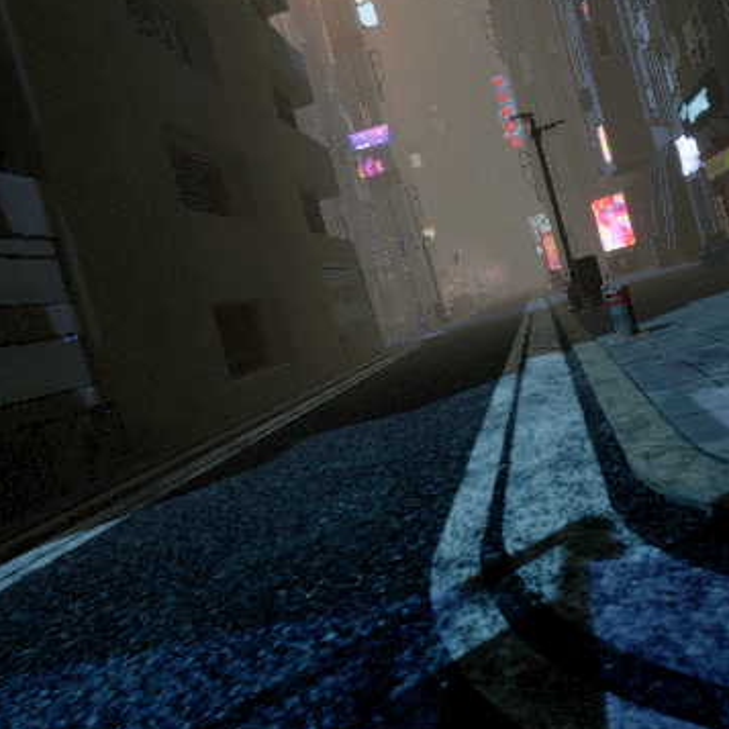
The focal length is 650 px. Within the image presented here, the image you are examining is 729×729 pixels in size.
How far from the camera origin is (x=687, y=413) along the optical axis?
3.24 m

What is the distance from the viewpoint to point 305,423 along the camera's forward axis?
7.80 m

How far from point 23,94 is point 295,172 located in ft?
29.9

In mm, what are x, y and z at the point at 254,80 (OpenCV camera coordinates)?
(-2569, -6806, 15486)

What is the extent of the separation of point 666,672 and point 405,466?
2.75m

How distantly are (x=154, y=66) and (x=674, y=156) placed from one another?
624 inches

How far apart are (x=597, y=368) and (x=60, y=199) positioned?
6.60m

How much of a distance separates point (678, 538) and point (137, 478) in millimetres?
5984

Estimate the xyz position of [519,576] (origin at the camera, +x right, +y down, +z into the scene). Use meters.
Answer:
(0.52, 0.69, 2.16)

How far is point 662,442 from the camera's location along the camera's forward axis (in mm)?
3002

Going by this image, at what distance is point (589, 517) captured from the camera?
2486mm

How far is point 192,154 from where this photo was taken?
12.8 metres

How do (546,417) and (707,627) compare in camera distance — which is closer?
(707,627)

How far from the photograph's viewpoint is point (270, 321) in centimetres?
1406

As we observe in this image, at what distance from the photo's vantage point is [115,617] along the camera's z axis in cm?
304

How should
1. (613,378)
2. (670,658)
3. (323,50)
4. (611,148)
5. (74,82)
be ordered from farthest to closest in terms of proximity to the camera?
(323,50)
(611,148)
(74,82)
(613,378)
(670,658)

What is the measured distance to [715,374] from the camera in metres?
3.88

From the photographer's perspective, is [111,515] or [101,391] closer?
[111,515]

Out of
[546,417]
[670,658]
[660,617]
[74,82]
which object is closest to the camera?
[670,658]

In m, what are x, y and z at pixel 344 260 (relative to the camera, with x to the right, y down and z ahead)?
(-0.51, -3.07, 18.95)

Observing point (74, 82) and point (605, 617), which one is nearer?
point (605, 617)

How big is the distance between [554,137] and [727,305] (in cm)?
3480

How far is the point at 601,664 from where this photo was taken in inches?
61.7
